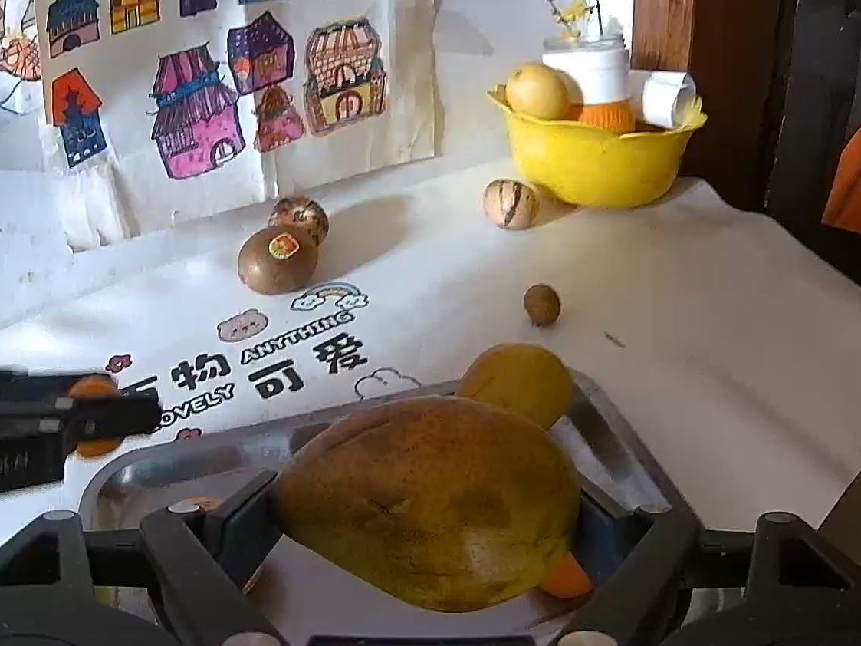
Input: What width must the gripper clear to close on the large brownish-green mango?
(A) 0.082m
(B) 0.037m
(C) 0.055m
Output: C
Input: Which one's nearer, the yellow bowl or the large brownish-green mango?
(A) the large brownish-green mango
(B) the yellow bowl
Output: A
Input: Straight-line distance, the yellow bowl near column 590, row 166 to the large brownish-green mango near column 450, row 502?
(A) 0.438m
(B) 0.841m
Output: A
